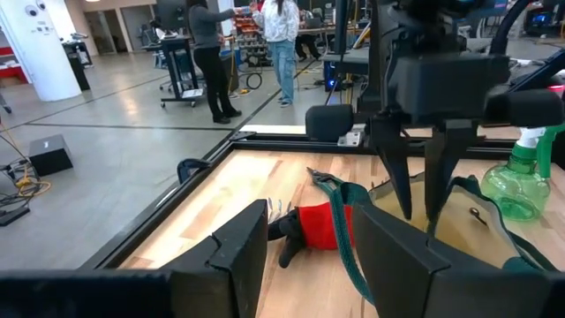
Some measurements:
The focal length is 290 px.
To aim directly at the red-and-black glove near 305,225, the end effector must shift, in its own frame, down.
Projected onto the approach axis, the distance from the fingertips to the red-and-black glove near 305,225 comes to 10.7 in.
